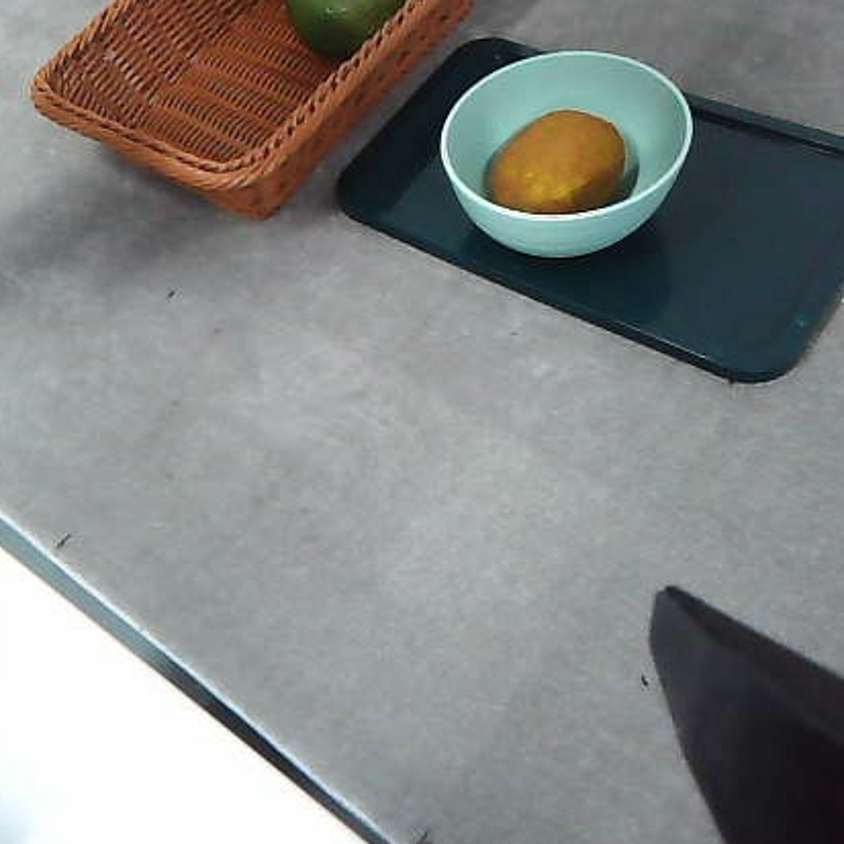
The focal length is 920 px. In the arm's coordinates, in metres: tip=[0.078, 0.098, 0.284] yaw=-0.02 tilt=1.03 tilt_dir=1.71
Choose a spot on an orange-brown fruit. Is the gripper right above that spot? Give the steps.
Orange-brown fruit: at (556, 160)
Spot straight below the gripper: below the image
Gap right in the image ≈ 0.071 m
Gap up in the image ≈ 0.318 m
Image right, in the arm's axes = (cos(yaw), sin(yaw)) = (cos(-0.02), sin(-0.02)) = (1.000, -0.020)
Image up, in the arm's axes = (-sin(yaw), cos(yaw)) = (0.020, 1.000)
Move = gap right × image right + gap up × image up = 0.071 × (1.000, -0.020) + 0.318 × (0.020, 1.000) = (0.077, 0.317) m
New position = tip + move = (0.078, 0.098) + (0.077, 0.317) = (0.155, 0.415) m
Length of the move = √(0.077² + 0.317²) = 0.326 m
Lined up (within 0.02 m)? 0.326 ≥ 0.02, so no
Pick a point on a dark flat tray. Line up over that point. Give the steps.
Dark flat tray: at (757, 258)
Spot straight below the gripper: below the image
Gap right in the image ≈ 0.160 m
Gap up in the image ≈ 0.280 m
Image right, in the arm's axes = (cos(yaw), sin(yaw)) = (cos(-0.02), sin(-0.02)) = (1.000, -0.020)
Image up, in the arm's axes = (-sin(yaw), cos(yaw)) = (0.020, 1.000)
Move = gap right × image right + gap up × image up = 0.160 × (1.000, -0.020) + 0.280 × (0.020, 1.000) = (0.166, 0.277) m
New position = tip + move = (0.078, 0.098) + (0.166, 0.277) = (0.244, 0.375) m
Length of the move = √(0.166² + 0.277²) = 0.323 m
Lined up before the move (within 0.02 m)? 0.323 ≥ 0.02, so no
